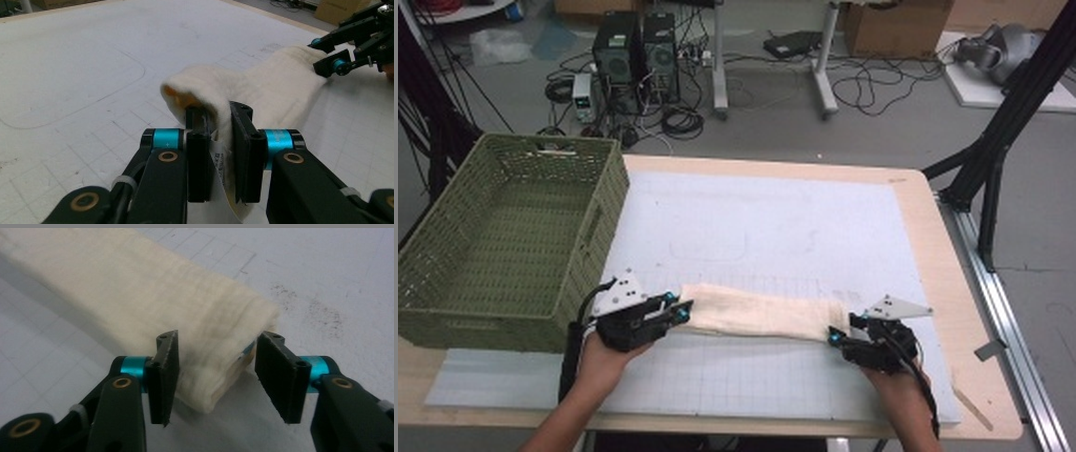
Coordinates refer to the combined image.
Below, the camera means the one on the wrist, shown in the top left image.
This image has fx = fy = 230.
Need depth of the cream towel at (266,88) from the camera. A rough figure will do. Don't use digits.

twenty-three centimetres

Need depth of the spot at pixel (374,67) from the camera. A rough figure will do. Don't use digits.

thirty-six centimetres

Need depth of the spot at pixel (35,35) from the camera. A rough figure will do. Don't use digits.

twenty-nine centimetres

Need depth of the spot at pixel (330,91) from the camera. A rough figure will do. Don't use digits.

twenty-eight centimetres

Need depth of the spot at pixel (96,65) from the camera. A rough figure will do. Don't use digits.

twenty-six centimetres

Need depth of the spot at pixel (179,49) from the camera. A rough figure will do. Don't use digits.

thirty-one centimetres

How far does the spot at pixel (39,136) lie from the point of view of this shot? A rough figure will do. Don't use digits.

seventeen centimetres

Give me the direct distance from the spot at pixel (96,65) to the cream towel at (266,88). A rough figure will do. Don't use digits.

nineteen centimetres

